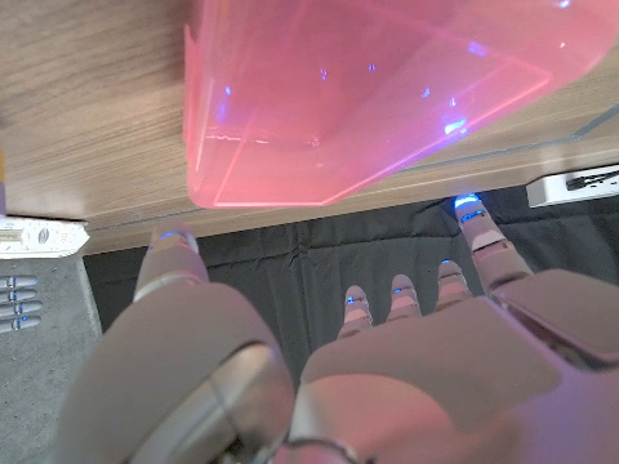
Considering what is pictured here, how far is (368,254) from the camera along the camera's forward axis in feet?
2.45

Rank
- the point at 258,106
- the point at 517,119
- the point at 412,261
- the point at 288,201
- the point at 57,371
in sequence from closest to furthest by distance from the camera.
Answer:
the point at 258,106 < the point at 288,201 < the point at 517,119 < the point at 412,261 < the point at 57,371

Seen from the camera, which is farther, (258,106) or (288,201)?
(288,201)

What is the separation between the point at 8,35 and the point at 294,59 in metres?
0.12

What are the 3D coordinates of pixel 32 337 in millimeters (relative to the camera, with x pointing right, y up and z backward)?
(-817, -288, -869)

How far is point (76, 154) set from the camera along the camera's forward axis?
0.805ft

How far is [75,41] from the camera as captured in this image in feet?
0.45

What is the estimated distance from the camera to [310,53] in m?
0.16

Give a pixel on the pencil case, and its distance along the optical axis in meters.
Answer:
[384,89], 0.194 meters

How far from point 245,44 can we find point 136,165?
18.6cm

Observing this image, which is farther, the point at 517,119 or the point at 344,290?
the point at 344,290

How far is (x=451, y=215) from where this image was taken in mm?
689

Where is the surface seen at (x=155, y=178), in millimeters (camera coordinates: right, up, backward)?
(-165, 52, -317)

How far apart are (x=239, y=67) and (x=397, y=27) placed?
8.5 centimetres

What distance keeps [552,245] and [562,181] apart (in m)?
0.20

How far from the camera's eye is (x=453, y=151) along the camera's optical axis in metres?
0.33

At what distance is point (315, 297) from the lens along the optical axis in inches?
31.07

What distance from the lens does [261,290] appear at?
2.710 ft
